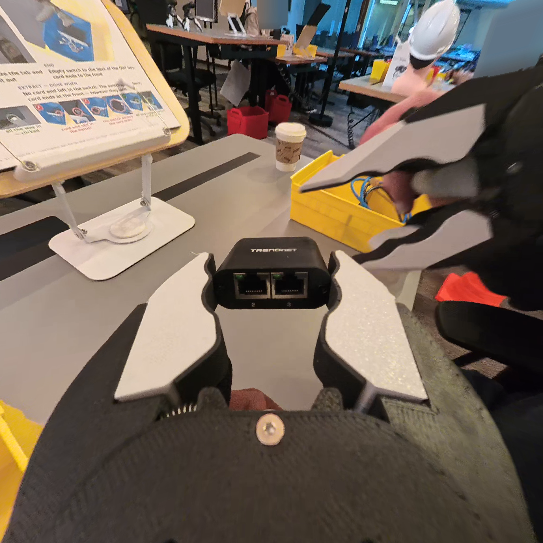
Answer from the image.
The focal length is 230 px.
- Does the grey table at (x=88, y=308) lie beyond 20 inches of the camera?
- Nope
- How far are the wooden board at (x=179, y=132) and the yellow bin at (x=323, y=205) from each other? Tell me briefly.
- My estimate is 11.9 inches.
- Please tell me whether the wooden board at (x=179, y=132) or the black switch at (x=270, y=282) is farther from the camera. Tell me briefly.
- That's the wooden board.
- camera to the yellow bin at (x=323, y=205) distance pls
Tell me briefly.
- It's 18.4 inches away.
